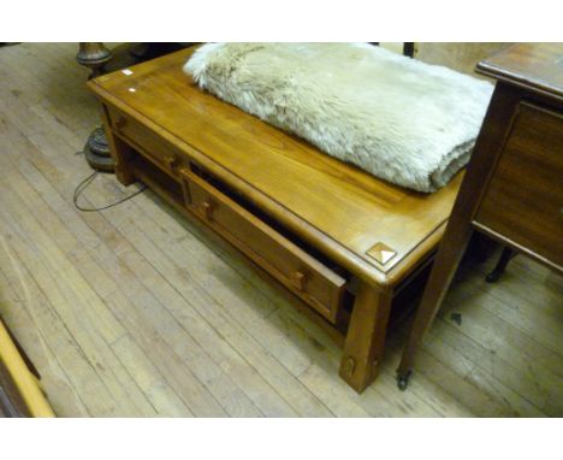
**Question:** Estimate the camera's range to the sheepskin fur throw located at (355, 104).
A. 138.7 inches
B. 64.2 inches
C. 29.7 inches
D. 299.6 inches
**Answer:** B

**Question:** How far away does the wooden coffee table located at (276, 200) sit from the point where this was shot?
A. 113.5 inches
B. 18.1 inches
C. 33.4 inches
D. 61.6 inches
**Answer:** D

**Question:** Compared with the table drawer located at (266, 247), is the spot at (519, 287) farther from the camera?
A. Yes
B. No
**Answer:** A

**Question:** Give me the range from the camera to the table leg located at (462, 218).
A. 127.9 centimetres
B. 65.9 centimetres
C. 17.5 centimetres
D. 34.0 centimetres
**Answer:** A

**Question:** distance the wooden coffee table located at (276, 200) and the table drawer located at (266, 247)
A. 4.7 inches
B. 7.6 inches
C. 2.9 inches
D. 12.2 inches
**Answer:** A

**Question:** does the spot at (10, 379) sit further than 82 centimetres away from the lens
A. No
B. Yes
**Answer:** B

